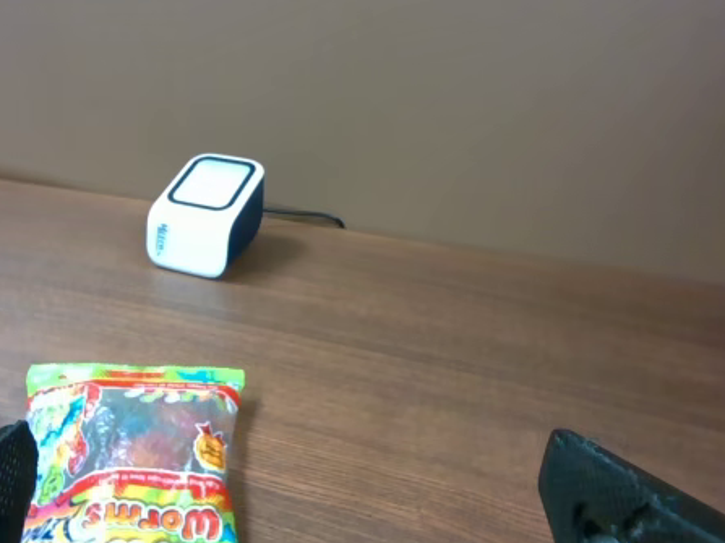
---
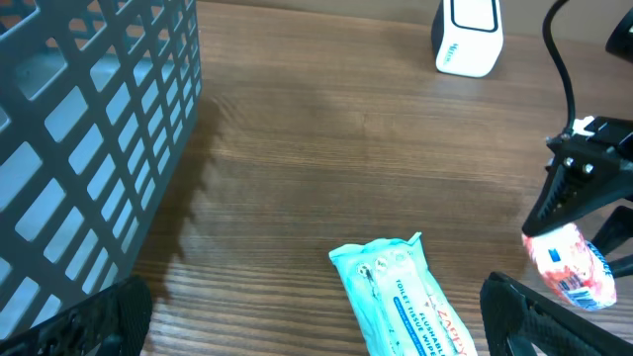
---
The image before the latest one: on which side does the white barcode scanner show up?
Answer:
left
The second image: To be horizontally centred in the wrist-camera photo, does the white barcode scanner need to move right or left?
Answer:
left
